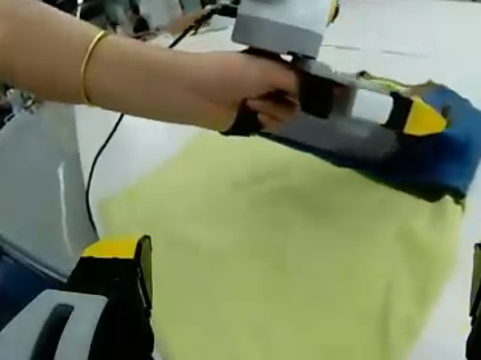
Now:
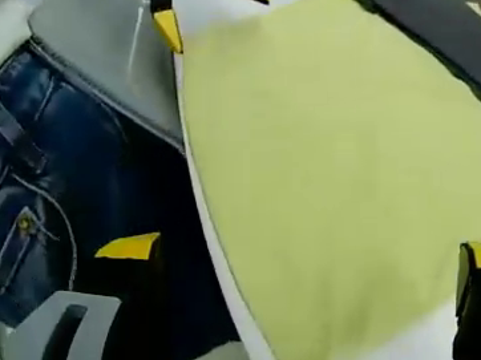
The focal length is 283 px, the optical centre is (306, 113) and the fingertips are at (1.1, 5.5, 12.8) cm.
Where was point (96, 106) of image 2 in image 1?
[36, 276]
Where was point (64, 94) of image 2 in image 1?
[7, 266]
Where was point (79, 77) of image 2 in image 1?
[14, 250]
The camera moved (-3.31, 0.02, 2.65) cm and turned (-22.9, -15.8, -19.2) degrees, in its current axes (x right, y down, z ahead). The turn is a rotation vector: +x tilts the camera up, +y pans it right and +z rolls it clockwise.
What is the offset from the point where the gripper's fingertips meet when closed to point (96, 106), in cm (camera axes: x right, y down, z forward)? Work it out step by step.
Same point in image 1: (36, 276)
Lens distortion: too large to triangulate
Depth by eye: about 17.3 cm
Right of the camera: about -16.1 cm
Down from the camera: about -0.5 cm
From the fingertips = (right, down, depth) - fingertips = (-16.1, -0.5, 17.3) - (1.1, 5.5, 12.8) = (-17.2, -6.0, 4.5) cm
If I closed now, would that point be between the fingertips? no
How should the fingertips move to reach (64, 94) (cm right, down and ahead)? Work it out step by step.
Same point in image 1: (7, 266)
Lens distortion: too large to triangulate
Depth by eye: about 14.0 cm
Right of the camera: about -16.6 cm
Down from the camera: about -1.3 cm
From the fingertips = (right, down, depth) - fingertips = (-16.6, -1.3, 14.0) - (1.1, 5.5, 12.8) = (-17.7, -6.8, 1.2) cm
If I closed now, would that point be between the fingertips? no
